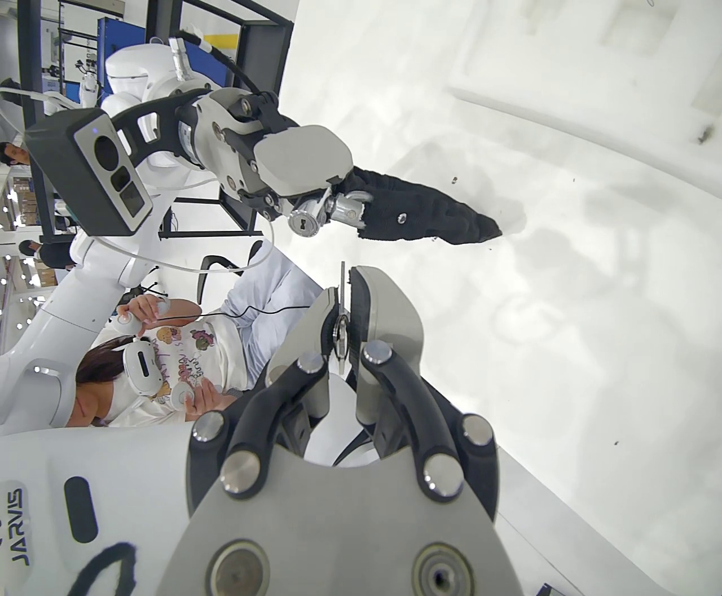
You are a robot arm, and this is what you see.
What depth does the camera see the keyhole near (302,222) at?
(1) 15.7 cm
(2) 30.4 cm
1
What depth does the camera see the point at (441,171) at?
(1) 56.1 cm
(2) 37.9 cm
2
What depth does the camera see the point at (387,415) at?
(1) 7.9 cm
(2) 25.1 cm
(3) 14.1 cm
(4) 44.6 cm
1
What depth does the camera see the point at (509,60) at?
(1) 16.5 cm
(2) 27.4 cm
2
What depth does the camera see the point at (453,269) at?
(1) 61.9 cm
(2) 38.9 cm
2
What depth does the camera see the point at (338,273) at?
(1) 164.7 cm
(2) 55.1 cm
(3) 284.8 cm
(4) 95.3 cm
2
